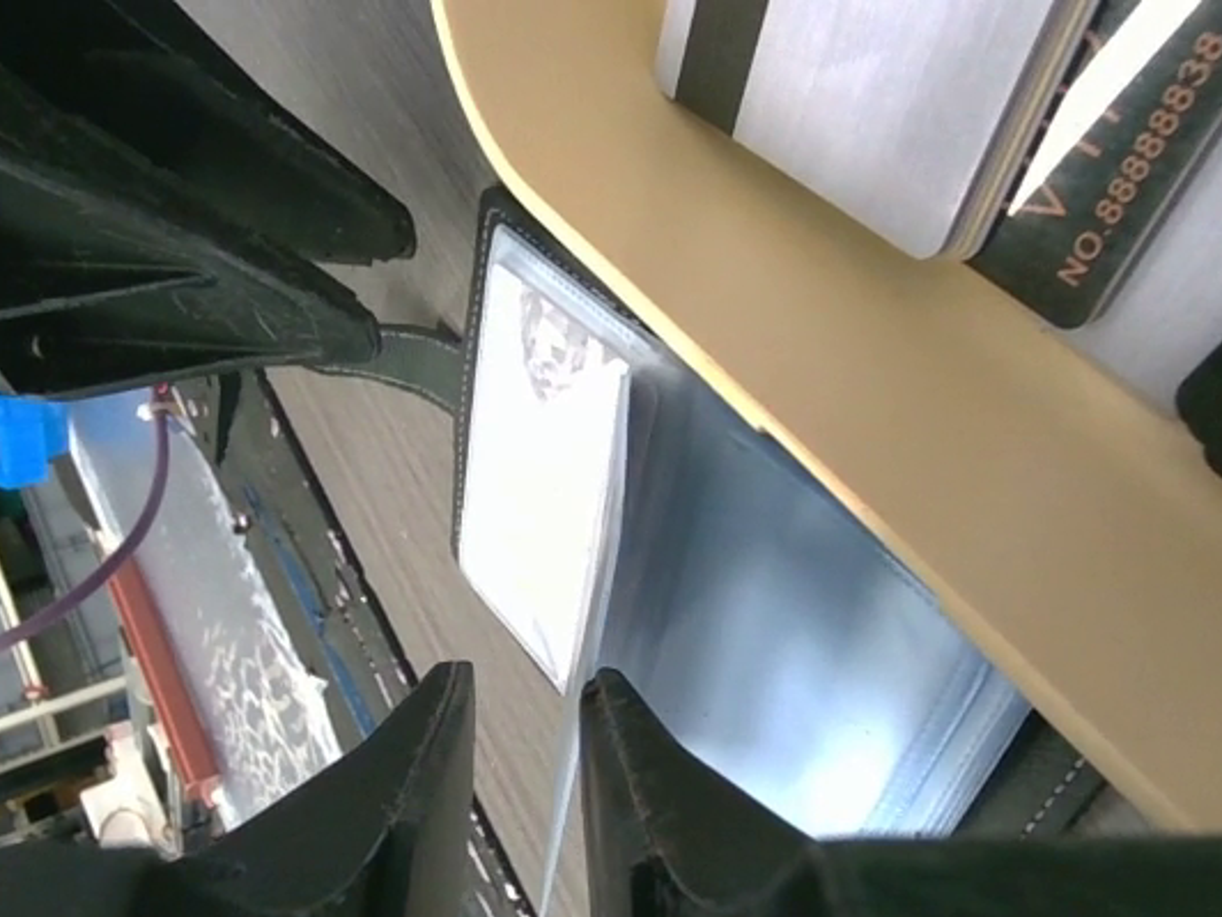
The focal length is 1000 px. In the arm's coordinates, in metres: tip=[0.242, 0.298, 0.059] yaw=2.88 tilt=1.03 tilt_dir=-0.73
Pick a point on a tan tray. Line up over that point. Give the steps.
Tan tray: pixel (958, 460)
Going straight down, the gripper lands at: (732, 603)
Offset right in the image ≈ 0.052 m
Offset up in the image ≈ 0.049 m
Image right, in the arm's axes = (cos(yaw), sin(yaw)) = (cos(2.88), sin(2.88)) = (-0.966, 0.259)
Image up, in the arm's axes = (-sin(yaw), cos(yaw)) = (-0.259, -0.966)
Move = offset right * image right + offset up * image up = 0.052 * (-0.966, 0.259) + 0.049 * (-0.259, -0.966) = (-0.063, -0.034) m
Goal = tip + move = (0.242, 0.298) + (-0.063, -0.034) = (0.179, 0.264) m
Length of the move = sqrt((-0.063)^2 + (-0.034)^2) = 0.072 m
Already lined up (within 0.02 m)? 0.072 >= 0.02, so no
